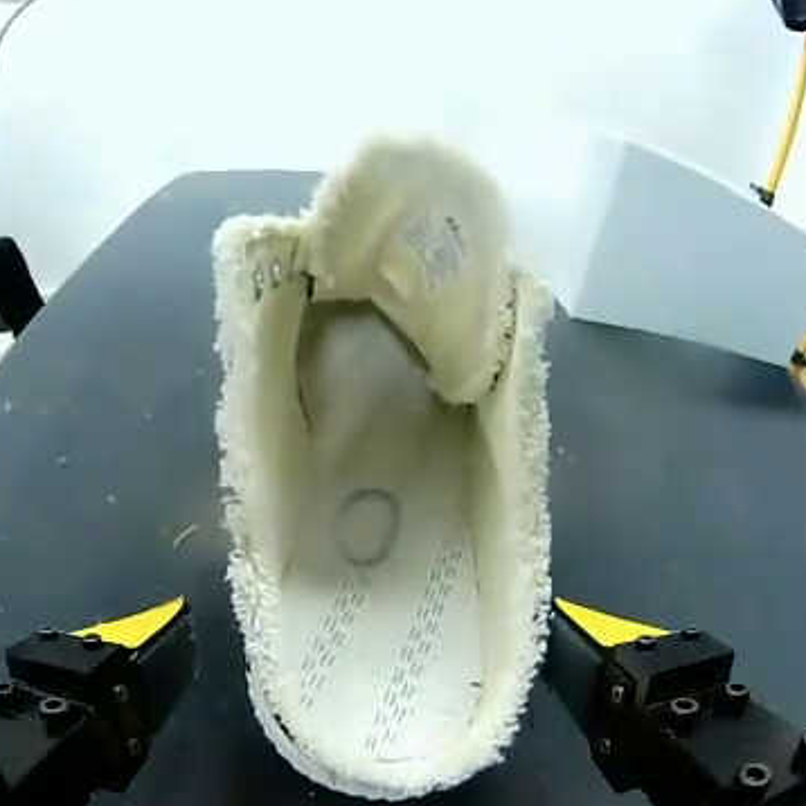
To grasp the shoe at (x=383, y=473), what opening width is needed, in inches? I'd put it at 3.1 inches.
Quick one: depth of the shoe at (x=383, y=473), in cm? 17.3 centimeters, roughly.
